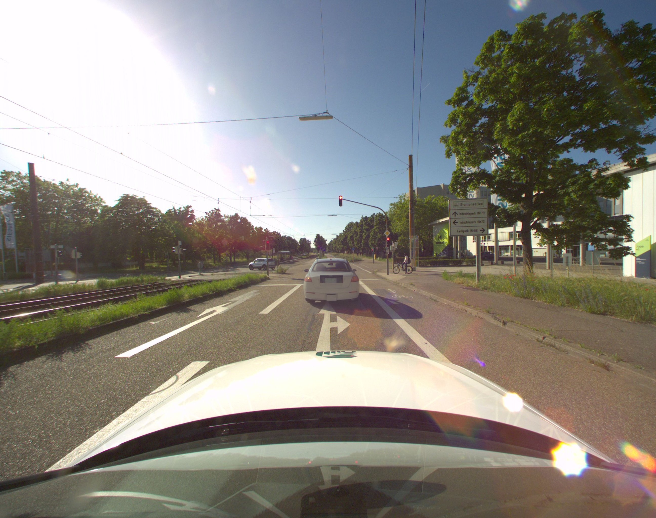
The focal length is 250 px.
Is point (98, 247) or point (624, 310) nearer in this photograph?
point (624, 310)

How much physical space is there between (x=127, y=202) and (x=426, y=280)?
154ft

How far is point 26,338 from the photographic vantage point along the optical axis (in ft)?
13.5

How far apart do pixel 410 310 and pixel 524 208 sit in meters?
9.53

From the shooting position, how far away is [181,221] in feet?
143

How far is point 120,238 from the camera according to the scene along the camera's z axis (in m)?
37.6

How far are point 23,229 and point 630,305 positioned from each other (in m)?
67.4

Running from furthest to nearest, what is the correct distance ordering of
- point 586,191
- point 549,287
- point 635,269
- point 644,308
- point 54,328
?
point 635,269 > point 586,191 > point 549,287 > point 644,308 > point 54,328

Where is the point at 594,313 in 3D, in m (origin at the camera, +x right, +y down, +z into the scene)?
(6.47, 1.35, 6.05)

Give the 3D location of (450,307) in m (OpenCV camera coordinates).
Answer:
(3.57, 1.50, 7.41)

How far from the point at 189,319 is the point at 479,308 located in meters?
7.56

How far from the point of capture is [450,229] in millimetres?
12060

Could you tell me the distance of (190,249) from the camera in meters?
54.9

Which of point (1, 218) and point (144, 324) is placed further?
point (1, 218)

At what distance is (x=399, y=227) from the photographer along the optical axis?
57.9 metres

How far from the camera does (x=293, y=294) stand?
1028 cm

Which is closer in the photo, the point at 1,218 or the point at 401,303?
the point at 401,303

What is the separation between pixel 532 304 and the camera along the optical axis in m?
7.22

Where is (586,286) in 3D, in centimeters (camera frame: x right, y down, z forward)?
(693, 78, 671)

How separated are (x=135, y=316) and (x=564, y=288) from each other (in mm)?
11538

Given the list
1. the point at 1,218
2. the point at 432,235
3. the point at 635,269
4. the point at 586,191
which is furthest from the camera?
the point at 432,235

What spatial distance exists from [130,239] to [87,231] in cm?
1333

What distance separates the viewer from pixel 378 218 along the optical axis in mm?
55910
